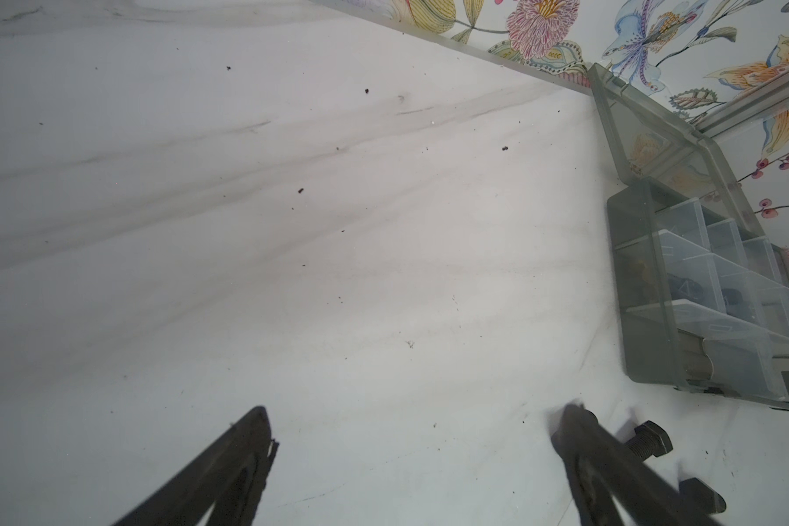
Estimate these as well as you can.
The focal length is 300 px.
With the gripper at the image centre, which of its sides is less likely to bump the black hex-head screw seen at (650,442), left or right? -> Left
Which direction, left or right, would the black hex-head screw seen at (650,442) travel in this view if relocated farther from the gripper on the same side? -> Right
